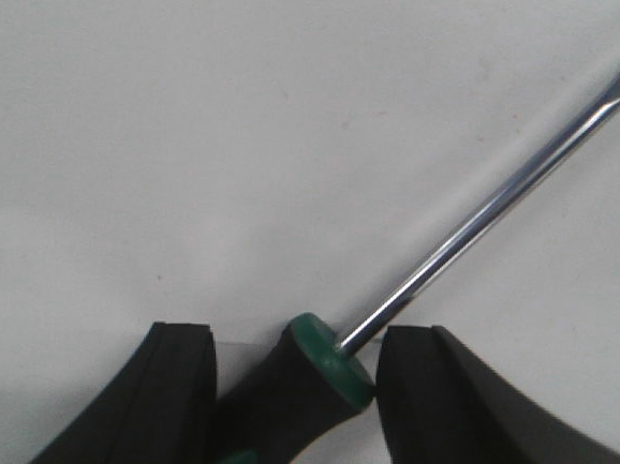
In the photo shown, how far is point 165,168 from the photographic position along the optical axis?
133 mm

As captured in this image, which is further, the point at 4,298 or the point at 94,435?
the point at 4,298

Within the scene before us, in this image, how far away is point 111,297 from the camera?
136mm

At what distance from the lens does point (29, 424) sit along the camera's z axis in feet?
0.457

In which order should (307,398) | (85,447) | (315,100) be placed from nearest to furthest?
(85,447) < (307,398) < (315,100)

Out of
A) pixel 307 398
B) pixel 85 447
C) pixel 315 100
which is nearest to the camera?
pixel 85 447

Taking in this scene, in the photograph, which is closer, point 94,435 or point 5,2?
point 94,435

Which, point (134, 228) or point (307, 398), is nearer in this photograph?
point (307, 398)

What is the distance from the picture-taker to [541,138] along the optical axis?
135mm

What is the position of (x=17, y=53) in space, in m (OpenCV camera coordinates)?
(-0.071, -0.043, 0.128)

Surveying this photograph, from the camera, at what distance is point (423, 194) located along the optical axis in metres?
0.136

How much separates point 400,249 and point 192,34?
7.4 centimetres

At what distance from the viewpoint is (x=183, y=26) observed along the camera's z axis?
129 millimetres

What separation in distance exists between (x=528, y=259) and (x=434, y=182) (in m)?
0.032

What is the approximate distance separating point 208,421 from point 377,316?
4.5 centimetres

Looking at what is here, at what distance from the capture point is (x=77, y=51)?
0.129m

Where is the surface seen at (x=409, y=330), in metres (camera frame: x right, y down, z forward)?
(0.021, 0.021, 0.116)

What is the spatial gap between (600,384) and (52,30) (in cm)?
16.6

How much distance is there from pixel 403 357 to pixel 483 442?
0.082 feet

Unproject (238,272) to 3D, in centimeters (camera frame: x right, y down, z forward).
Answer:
(-1.8, 1.0, 13.7)

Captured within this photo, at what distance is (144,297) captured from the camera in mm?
136

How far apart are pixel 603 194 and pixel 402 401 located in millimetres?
82

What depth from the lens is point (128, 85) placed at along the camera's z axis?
130 mm
